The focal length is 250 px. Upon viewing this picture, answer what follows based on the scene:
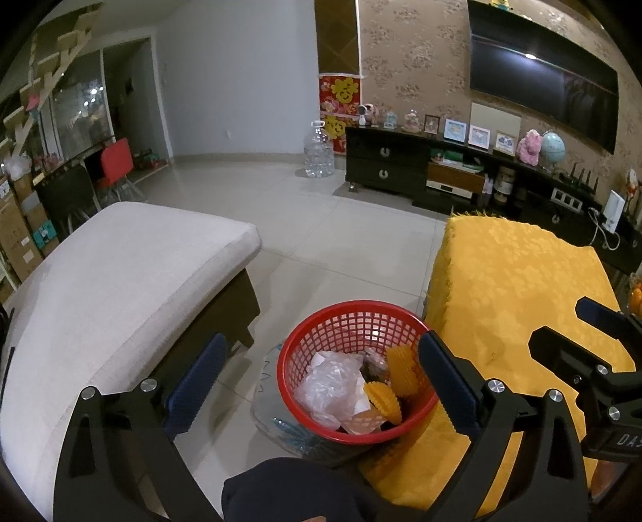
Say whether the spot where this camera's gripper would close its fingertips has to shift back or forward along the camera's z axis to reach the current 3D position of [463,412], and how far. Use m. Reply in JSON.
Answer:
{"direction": "back", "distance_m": 0.066}

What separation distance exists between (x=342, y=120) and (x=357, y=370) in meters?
1.86

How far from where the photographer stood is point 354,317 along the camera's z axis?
37.2 centimetres

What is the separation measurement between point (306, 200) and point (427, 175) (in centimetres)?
76.4

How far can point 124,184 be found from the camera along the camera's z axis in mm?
1855

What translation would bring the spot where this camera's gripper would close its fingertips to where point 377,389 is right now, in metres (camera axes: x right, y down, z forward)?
(0.072, 0.121, 0.155)

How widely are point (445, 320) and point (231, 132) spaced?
2.68 metres

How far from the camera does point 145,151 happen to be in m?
2.94

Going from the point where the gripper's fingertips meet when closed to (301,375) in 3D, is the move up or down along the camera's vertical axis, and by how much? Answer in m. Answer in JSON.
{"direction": "down", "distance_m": 0.124}

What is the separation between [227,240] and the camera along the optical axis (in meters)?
0.48

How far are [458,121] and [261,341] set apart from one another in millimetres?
1463

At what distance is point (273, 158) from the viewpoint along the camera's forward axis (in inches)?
86.63

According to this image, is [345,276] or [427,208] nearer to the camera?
[345,276]

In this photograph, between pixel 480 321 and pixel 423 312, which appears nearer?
pixel 480 321

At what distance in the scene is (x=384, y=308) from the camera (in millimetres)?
355

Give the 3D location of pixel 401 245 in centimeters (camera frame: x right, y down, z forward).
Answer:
(37.6, -10.5, 113.0)

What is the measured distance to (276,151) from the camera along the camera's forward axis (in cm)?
217.3

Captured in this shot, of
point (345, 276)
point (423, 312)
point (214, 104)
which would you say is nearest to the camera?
point (423, 312)

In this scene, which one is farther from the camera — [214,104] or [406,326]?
[214,104]

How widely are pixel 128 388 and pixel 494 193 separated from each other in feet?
6.19

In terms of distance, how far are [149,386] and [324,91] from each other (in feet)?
6.70

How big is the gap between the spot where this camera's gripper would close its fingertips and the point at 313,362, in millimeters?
248

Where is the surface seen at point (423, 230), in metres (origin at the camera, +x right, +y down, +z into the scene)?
(0.535, -0.193, 1.222)

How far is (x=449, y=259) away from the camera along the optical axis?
45.0 centimetres

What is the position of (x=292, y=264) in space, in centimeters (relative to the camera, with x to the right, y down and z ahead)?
(-12.5, -1.5, 106.7)

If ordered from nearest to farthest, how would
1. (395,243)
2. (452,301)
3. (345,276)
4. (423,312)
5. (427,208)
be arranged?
1. (452,301)
2. (423,312)
3. (345,276)
4. (395,243)
5. (427,208)

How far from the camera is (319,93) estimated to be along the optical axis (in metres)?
1.62
